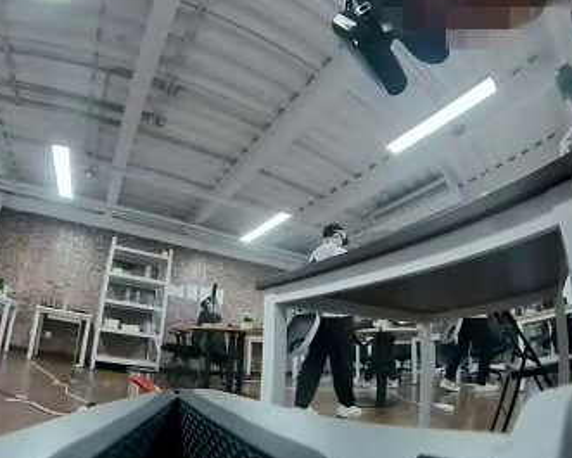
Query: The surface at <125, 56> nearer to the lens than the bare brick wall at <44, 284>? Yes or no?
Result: yes
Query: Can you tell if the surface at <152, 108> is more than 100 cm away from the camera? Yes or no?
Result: yes
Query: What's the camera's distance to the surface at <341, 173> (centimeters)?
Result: 421.9 cm
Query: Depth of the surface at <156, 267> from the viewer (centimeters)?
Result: 419.2 cm
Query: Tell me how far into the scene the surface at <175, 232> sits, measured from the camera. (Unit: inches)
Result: 189.7 in
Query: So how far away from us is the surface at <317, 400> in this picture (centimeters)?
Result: 272.1 cm
